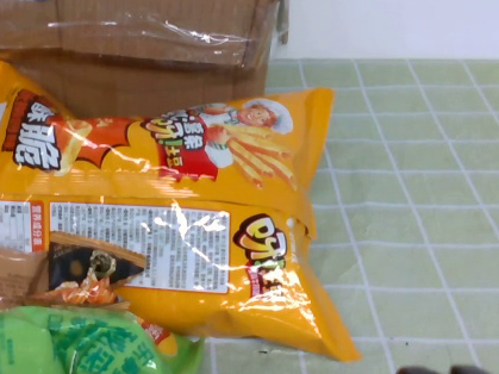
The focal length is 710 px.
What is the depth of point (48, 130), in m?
0.395
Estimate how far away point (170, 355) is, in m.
0.368
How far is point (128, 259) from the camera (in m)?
0.386
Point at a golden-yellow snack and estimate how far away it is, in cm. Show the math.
Pixel: (199, 189)
Edges: (158, 325), (177, 111)
Size in the image = sqrt((177 - 158)**2 + (325 - 111)**2) = 215 px
Actual size ~ 12.4 cm
Distance from the camera = focal length * actual size / size in the image = 710 * 12.4 / 215 = 40.9 cm
